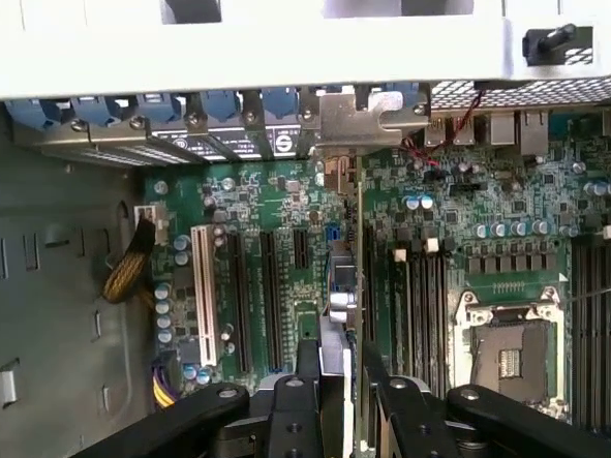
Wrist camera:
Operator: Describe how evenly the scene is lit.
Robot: Unevenly, with a bright top edge
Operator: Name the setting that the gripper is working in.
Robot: Inside an open computer case
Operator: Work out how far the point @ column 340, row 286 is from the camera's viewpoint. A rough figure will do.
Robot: 144mm
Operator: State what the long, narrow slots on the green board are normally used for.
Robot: Plugging in cards or memory modules
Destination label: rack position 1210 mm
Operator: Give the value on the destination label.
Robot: 1210 mm
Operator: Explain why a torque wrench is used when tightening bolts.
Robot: It lets you tighten a bolt to a set torque, so that it is neither too loose nor too tight.
